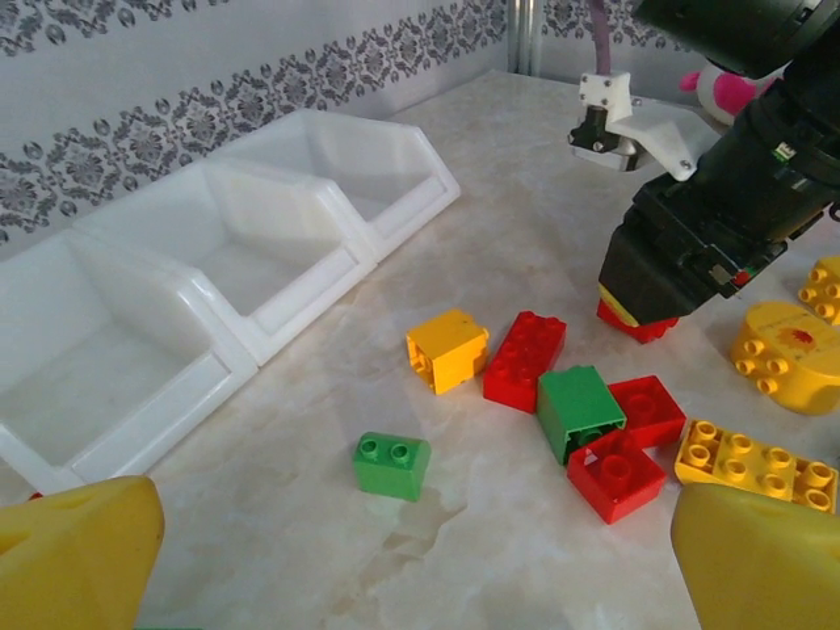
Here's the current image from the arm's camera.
Would you need to slide right to line up with the green brick located at (579, 410)? Answer: yes
remaining fingertip advance to the small green block located at (389, 462)? No need to be exact. Don't use digits. Answer: one hundred twenty-seven millimetres
Figure out whether the small green block located at (389, 462) lies left or right of the hand. Answer: left
Along the approach direction, how far is the green brick located at (579, 410) past the fingertips? No need to be exact. Don't use digits. Answer: one hundred forty-six millimetres
